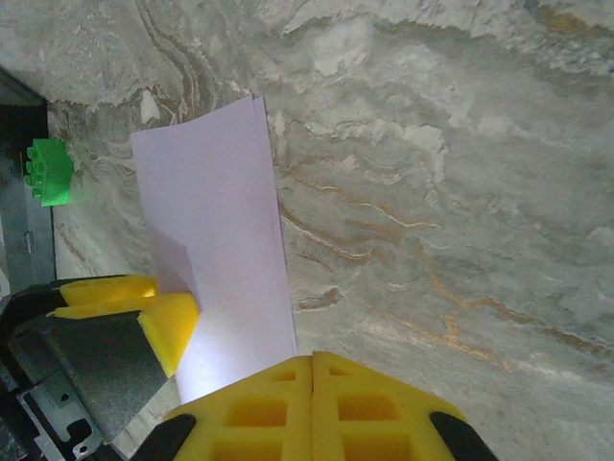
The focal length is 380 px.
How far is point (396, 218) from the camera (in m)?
0.121
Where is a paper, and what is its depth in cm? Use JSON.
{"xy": [217, 240], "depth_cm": 18.9}
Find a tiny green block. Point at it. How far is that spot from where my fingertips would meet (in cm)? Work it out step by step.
Where the fingertips would meet: at (312, 372), depth ≈ 9.3 cm
Tiny green block: at (47, 171), depth ≈ 29.7 cm
Ahead = object depth - fingertip depth = 29.7 - 9.3 = 20.4 cm
Right of the fingertips ≈ -21.0 cm
Down from the fingertips ≈ -8.3 cm
Total distance = √(ahead² + right² + down²) = √(20.4² + (-21.0)² + (-8.3)²) = 30.4 cm
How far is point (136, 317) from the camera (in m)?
0.165
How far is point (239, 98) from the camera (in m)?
0.160
